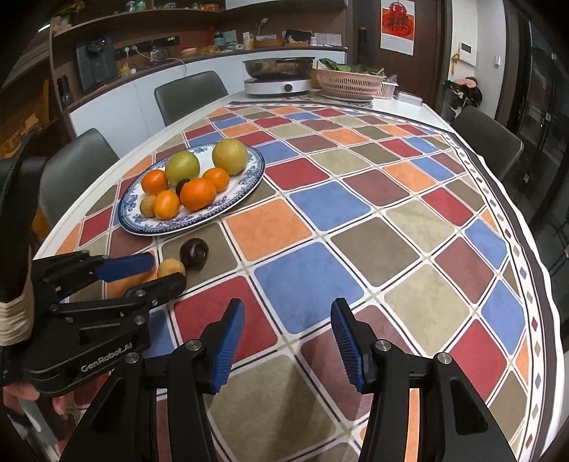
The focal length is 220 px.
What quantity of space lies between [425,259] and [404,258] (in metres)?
0.03

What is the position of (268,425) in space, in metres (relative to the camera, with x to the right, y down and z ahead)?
(-0.012, 0.114, 0.104)

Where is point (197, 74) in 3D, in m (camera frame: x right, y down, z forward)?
(-0.413, -0.776, 0.707)

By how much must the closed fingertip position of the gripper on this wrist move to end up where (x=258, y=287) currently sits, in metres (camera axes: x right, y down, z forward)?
(-0.024, -0.002, 0.043)

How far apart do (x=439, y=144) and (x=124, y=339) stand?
592 mm

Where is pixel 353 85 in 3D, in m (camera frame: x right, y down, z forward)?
(0.194, -0.473, 0.502)

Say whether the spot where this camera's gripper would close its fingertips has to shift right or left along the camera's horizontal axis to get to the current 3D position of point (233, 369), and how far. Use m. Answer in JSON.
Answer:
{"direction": "left", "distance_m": 0.039}

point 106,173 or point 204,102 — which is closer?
point 106,173

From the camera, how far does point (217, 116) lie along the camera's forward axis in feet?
1.68

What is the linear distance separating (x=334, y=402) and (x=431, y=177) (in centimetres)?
33.1

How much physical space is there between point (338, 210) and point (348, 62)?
1889mm

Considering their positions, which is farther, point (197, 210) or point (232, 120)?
point (232, 120)

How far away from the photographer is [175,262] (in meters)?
0.16

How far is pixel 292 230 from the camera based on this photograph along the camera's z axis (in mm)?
211

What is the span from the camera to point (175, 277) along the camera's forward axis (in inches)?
5.93

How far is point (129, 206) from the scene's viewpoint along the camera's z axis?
9.46 inches

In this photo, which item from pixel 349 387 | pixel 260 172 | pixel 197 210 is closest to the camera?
pixel 349 387

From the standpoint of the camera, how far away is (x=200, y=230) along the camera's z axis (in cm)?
21.6

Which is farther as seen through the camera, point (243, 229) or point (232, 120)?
point (232, 120)

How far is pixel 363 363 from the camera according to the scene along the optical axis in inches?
2.75

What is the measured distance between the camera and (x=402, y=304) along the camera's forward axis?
155 mm

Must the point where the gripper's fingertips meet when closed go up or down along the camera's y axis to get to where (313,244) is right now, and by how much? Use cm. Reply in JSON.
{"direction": "up", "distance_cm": 3.7}

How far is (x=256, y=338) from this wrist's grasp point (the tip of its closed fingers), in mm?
41

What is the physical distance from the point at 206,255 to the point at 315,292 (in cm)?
9.8

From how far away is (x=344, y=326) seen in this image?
9.2cm

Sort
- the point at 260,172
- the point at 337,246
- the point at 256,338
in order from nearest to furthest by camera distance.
the point at 256,338, the point at 337,246, the point at 260,172

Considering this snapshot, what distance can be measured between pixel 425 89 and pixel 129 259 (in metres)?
2.53
